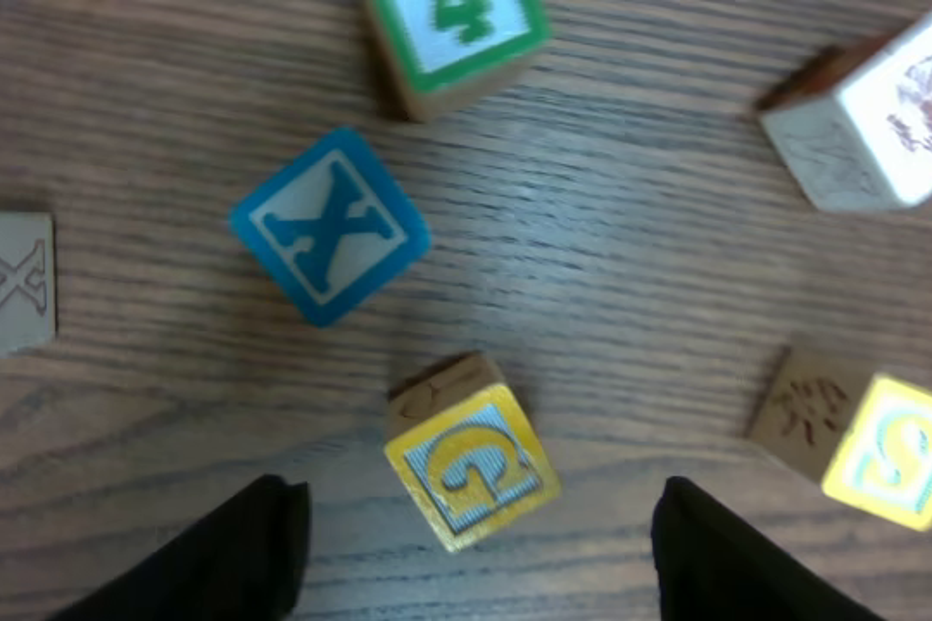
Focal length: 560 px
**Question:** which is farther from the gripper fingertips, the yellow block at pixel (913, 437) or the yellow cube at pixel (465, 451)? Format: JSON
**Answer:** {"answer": "yellow block"}

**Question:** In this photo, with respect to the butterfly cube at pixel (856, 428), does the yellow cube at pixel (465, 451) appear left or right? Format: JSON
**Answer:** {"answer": "left"}

